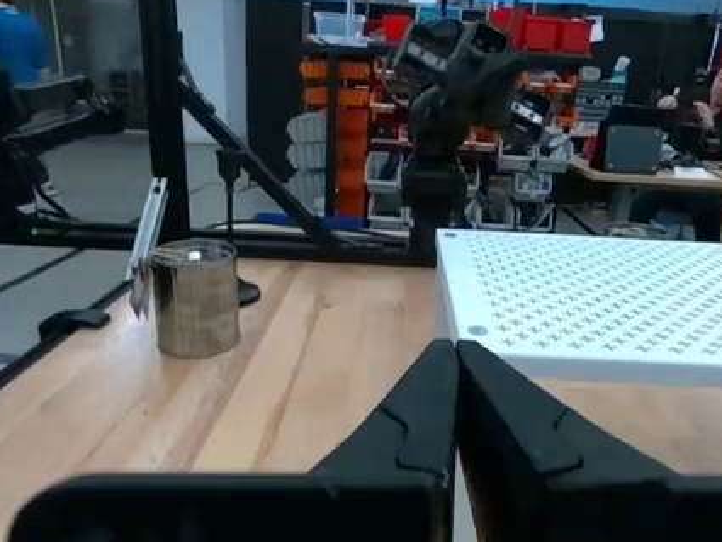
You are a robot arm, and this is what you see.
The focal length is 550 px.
From the lens, point (352, 145) is about 2.65 m away.
In camera coordinates, point (41, 420) has a depth of 0.42 m.
The distance of point (352, 145) from point (656, 192) is about 1.46 m.
The estimated depth of point (678, 320) from the camera is 0.28 m.
Judging by eye, point (221, 26) is 4.69 m from the camera.
Along the camera's viewing axis, point (401, 138) is 2.44 m out.
The direct distance between point (678, 320) and point (401, 138) works out to 2.24 m.
Measured from the camera, point (347, 121) is 2.64 m away.
